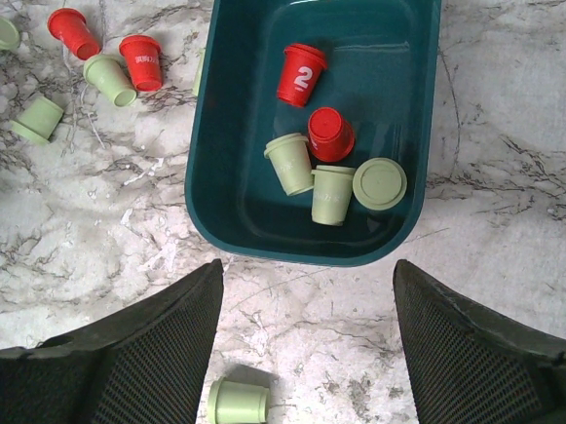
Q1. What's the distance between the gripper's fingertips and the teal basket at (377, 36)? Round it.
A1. 25 cm

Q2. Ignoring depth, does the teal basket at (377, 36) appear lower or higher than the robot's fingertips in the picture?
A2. higher

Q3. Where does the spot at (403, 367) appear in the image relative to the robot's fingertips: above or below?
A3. below

